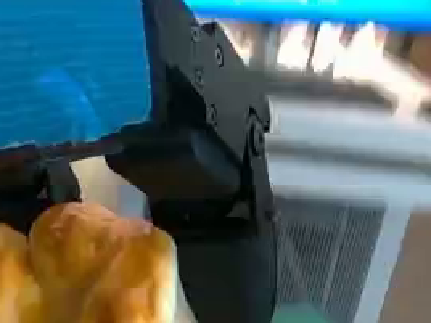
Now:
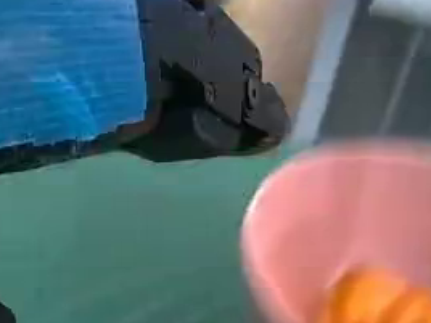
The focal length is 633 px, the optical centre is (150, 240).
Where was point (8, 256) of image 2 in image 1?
out of view
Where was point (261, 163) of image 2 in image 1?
out of view
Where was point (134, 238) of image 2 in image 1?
out of view
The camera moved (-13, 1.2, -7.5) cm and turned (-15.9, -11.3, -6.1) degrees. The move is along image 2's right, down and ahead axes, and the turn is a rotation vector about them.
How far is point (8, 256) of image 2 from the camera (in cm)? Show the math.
Match in image 1: out of view, so can't triangulate
Depth ≈ 38.6 cm
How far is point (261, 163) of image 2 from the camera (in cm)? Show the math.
Match in image 1: out of view, so can't triangulate
Depth ≈ 49.1 cm
